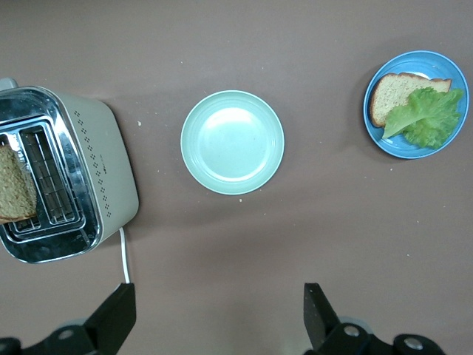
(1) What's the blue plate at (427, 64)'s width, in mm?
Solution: 202 millimetres
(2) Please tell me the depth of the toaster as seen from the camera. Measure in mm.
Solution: 392 millimetres
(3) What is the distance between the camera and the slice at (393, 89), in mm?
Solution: 536 millimetres
